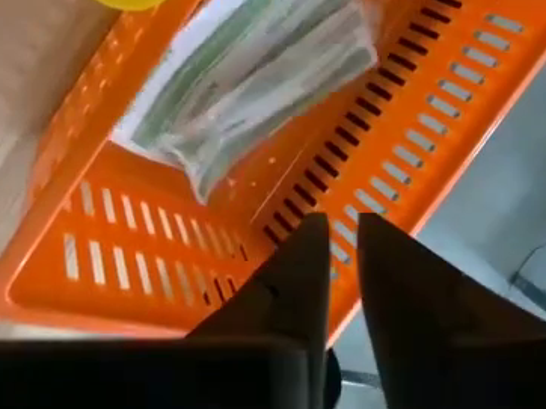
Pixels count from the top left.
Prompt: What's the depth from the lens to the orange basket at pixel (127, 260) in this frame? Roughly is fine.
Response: 0.13 metres from the camera.

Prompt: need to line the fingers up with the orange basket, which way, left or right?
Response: I'm going with left.

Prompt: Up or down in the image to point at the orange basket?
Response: The gripper should go down.

